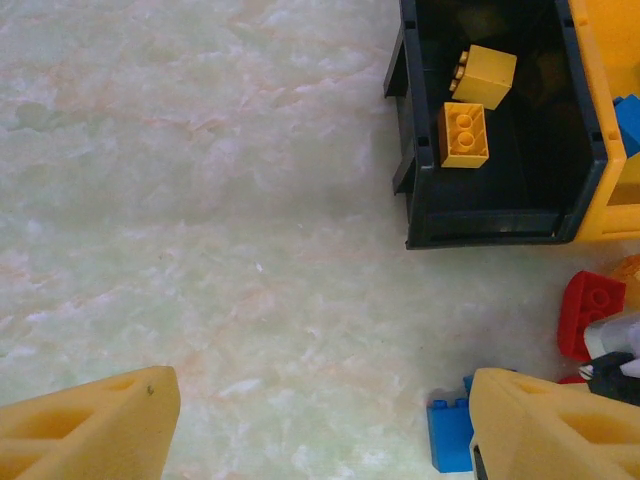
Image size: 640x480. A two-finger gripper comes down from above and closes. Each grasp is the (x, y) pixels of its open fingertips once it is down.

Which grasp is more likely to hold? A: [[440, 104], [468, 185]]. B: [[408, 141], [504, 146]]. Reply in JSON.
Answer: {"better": "A", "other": "blocked"}

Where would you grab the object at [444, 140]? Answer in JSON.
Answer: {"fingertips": [[435, 111], [476, 177]]}

